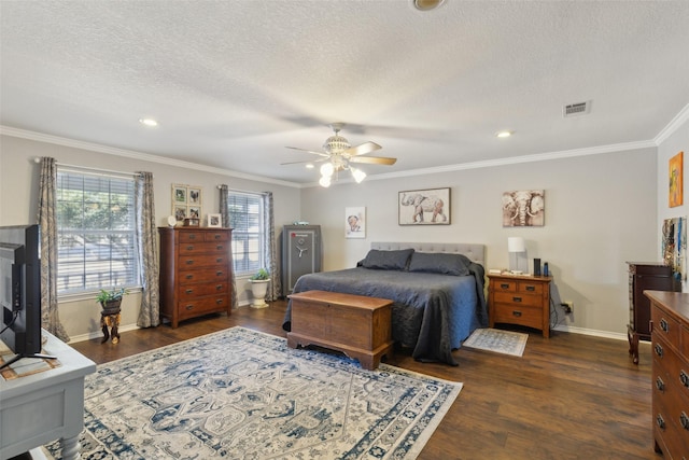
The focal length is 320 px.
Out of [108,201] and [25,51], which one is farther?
[108,201]

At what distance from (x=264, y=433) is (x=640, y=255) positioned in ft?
14.8

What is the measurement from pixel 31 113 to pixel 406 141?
3.71 metres

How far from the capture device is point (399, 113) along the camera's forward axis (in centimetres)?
290

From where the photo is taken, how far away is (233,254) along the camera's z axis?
577 cm

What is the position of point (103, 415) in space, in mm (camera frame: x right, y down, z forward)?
(-1710, 1316, 2268)

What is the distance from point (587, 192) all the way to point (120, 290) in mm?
6157

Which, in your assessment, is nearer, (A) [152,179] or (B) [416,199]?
(A) [152,179]

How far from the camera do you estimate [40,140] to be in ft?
11.8

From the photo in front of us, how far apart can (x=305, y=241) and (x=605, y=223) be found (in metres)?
4.65

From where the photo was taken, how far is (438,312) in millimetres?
3182

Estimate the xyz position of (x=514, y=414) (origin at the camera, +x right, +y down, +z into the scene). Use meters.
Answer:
(1.22, 1.32, 2.29)

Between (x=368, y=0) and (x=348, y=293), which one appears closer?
(x=368, y=0)

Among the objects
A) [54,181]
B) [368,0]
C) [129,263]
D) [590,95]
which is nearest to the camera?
[368,0]

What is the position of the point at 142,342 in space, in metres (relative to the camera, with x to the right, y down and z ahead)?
(-2.42, 1.34, 3.82)

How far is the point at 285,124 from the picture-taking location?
3176 mm

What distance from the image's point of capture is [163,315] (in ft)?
15.2

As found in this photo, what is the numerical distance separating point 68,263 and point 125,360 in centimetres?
164

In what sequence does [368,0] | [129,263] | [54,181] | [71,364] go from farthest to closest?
1. [129,263]
2. [54,181]
3. [368,0]
4. [71,364]

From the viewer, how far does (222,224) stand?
17.7 ft

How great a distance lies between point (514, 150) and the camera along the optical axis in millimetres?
4145

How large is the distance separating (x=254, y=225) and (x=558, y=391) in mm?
5234

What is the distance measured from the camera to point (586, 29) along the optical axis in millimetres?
1729
